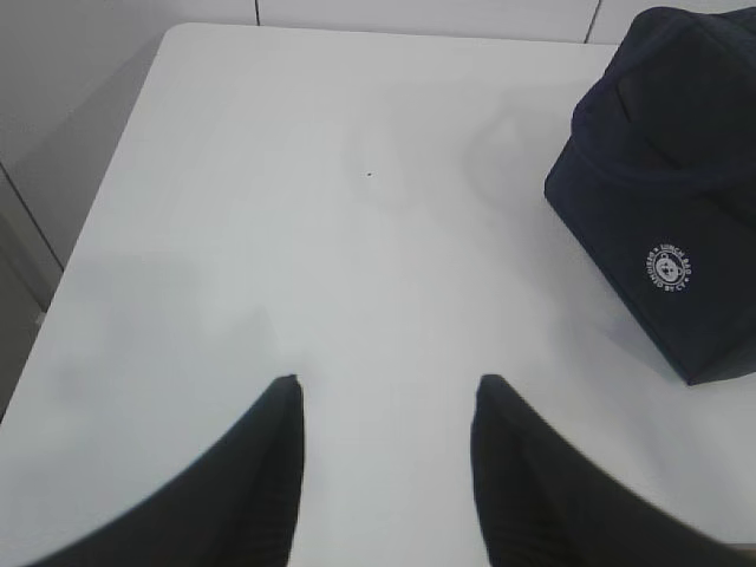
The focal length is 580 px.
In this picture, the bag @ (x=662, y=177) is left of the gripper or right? Right
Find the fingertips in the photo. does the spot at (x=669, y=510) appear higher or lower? Lower
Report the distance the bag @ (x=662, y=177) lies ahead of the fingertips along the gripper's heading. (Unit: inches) About 9 in
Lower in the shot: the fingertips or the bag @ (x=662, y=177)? The fingertips
